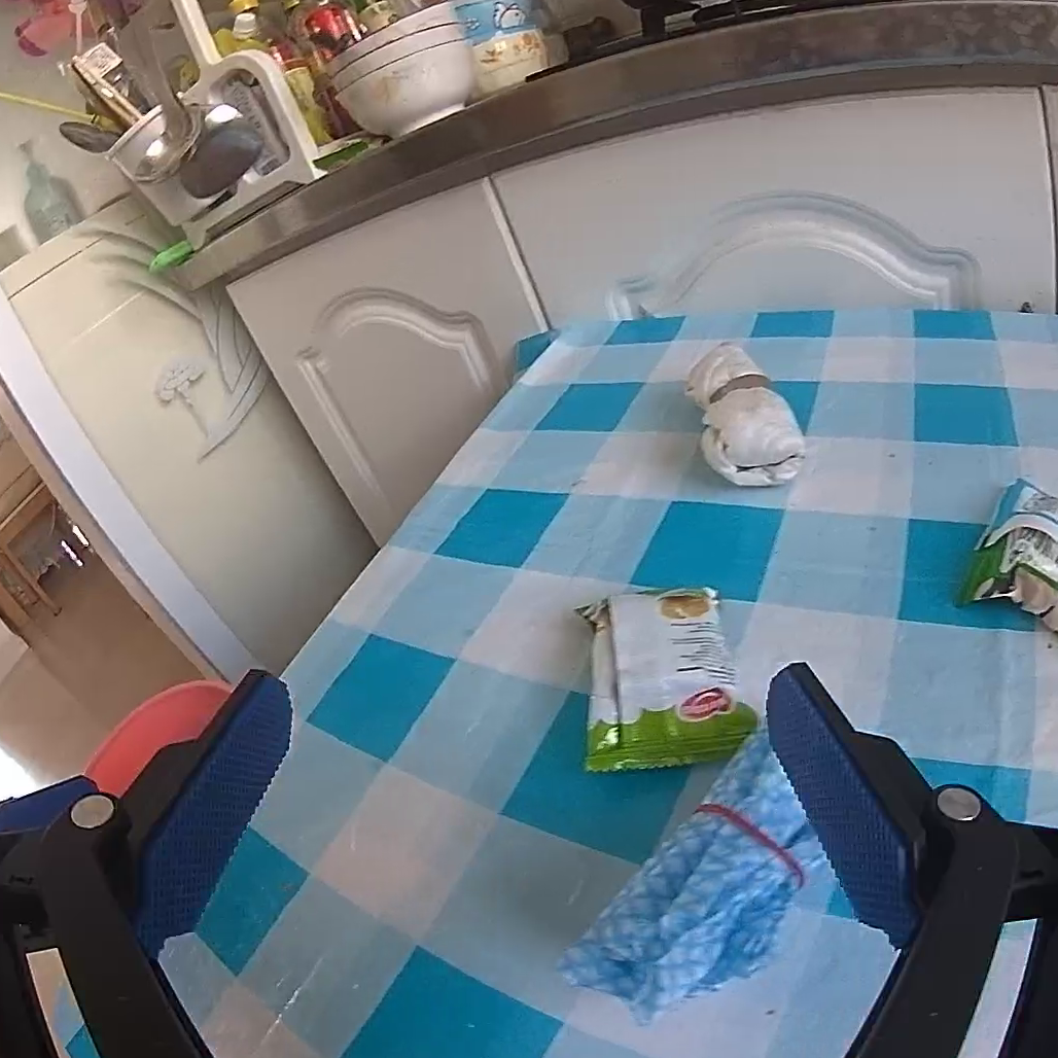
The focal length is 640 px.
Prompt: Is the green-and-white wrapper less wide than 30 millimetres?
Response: no

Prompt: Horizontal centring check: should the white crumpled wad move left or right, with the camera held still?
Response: left

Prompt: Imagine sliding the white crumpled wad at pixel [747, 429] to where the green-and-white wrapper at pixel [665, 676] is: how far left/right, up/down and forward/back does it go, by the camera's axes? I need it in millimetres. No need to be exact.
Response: 52 millimetres left / 89 millimetres down / 72 millimetres back

